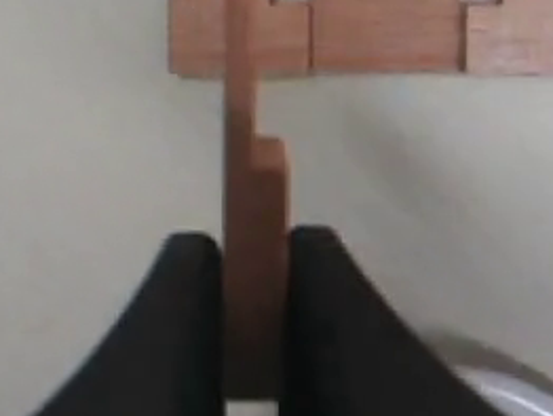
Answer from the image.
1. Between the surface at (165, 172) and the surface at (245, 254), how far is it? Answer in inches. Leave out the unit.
3.2
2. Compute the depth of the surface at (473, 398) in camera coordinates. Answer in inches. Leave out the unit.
3.3
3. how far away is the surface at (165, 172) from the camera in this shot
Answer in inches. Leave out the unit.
7.5
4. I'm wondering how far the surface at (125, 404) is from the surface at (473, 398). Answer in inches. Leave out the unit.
1.0
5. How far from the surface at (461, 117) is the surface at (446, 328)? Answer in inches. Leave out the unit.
1.5
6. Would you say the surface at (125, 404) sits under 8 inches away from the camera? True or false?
True.
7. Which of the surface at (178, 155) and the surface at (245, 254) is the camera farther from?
surface at (178, 155)
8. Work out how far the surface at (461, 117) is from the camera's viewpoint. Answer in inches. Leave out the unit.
7.3
